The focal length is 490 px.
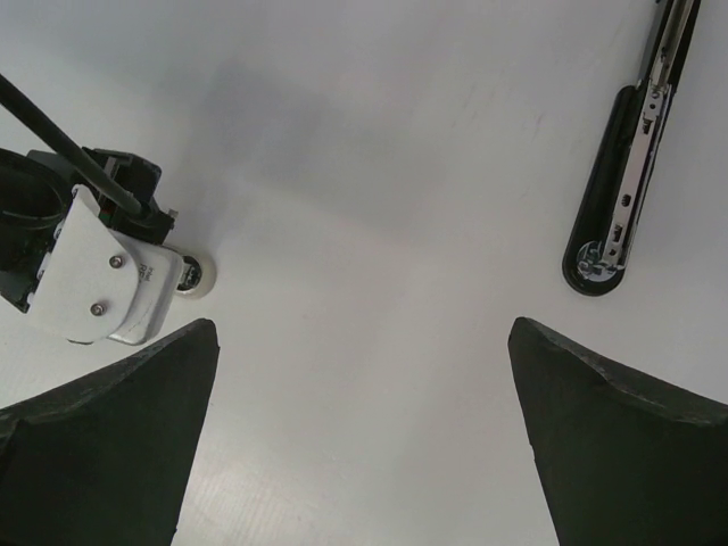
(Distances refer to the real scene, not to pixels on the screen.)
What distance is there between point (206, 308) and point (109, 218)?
0.619 feet

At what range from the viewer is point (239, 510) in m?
0.353

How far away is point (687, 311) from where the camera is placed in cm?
33.9

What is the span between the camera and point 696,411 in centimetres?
7.9

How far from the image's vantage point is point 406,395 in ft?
1.152

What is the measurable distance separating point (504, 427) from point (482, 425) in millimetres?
15

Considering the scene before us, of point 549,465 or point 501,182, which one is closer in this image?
point 549,465

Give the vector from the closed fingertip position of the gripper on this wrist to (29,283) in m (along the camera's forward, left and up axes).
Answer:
(0.077, 0.155, 0.012)

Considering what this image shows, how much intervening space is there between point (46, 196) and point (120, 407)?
0.609 feet

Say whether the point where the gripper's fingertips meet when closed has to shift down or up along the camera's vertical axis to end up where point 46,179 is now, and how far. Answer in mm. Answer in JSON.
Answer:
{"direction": "up", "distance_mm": 61}

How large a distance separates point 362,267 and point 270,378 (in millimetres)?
107

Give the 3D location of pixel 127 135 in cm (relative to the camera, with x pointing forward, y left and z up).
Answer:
(40.1, 19.4, 11.3)

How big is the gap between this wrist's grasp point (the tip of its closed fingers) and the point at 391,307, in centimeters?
21.2

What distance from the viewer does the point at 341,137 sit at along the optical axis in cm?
38.2

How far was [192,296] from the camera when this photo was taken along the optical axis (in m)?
0.378

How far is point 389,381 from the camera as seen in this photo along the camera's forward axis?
0.354 m

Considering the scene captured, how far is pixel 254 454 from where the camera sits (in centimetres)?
35.7

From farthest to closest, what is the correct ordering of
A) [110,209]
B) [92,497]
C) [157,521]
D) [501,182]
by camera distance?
[501,182] → [110,209] → [157,521] → [92,497]

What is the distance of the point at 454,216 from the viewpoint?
0.364 metres

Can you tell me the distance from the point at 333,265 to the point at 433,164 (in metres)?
0.108

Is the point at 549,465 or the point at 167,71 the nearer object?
the point at 549,465

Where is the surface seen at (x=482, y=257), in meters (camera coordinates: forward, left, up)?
(0.358, -0.087, 0.011)

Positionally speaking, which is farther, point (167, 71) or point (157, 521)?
point (167, 71)

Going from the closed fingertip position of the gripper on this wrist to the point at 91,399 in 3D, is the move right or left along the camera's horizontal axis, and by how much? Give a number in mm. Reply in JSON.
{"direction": "left", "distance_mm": 47}

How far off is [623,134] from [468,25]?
5.76 inches

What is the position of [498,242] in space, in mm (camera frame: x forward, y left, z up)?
(358, -99, 22)

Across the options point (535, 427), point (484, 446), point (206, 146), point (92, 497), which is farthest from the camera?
point (206, 146)
